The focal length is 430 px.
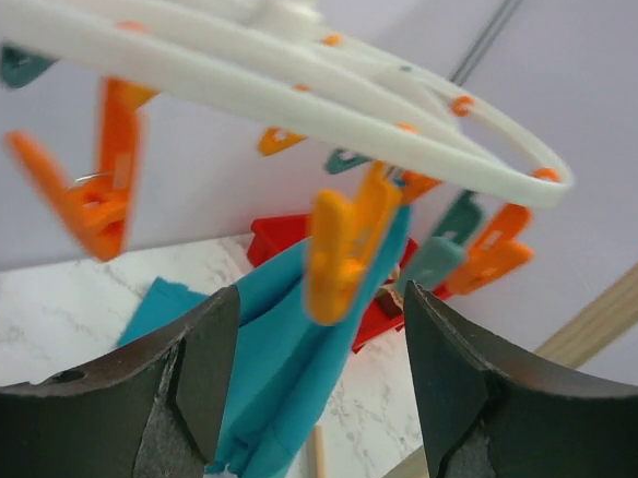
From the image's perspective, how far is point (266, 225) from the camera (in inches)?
31.21

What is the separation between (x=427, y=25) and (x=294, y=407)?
0.701m

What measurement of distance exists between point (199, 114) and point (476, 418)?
58.1cm

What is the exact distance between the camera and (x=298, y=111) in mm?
123

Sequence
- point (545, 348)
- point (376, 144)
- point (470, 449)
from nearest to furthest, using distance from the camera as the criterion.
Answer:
point (470, 449) < point (376, 144) < point (545, 348)

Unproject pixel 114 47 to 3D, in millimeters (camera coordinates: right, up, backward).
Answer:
(-50, 47, -105)

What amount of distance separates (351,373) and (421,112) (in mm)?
619

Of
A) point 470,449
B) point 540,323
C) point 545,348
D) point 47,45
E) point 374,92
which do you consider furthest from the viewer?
point 540,323

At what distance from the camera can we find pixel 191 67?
4.38 inches

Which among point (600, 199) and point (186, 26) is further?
point (600, 199)

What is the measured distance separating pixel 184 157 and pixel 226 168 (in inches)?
3.41

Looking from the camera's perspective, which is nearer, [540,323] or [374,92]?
[374,92]

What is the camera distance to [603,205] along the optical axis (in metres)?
0.805

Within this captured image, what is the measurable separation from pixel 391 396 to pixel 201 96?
0.697 metres

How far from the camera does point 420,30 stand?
763mm

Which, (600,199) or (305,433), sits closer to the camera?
(305,433)

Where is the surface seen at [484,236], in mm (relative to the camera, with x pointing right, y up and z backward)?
(74, 1, -190)

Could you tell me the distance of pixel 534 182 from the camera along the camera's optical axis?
16.5 cm

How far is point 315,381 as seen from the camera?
0.350m

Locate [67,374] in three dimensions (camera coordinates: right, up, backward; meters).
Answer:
(-0.045, -0.024, -0.077)

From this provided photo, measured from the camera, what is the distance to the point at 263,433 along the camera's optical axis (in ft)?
1.263

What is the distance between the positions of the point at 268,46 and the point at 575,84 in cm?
86.8

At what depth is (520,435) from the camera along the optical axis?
0.195 feet
